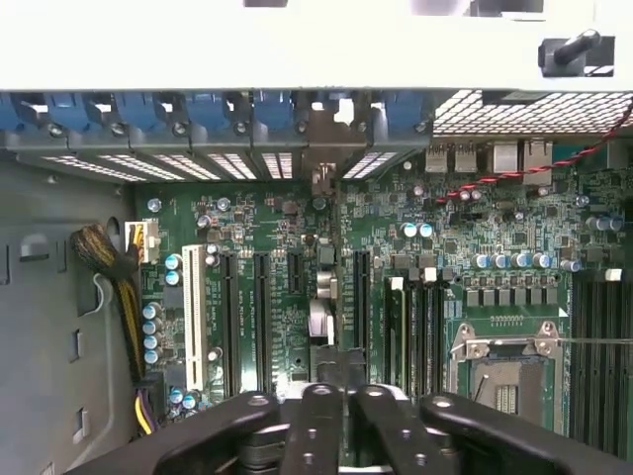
Q: which is deeper the spot at (176,65) or the spot at (587,325)
Reply in plain English.
A: The spot at (587,325) is more distant.
Q: Say the depth of the spot at (382,200). [inches] Reply in plain English.
A: 9.6 inches, roughly.
Q: Give me the depth of the spot at (599,363). [inches] Reply in plain English.
A: Close to 10.1 inches.
Q: Depth of the spot at (252,231) from the viewer, in inches? Reply in plain English.
A: About 9.5 inches.
Q: Report the depth value at the spot at (419,237). [inches] Reply in plain English.
A: Roughly 9.7 inches from the viewpoint.
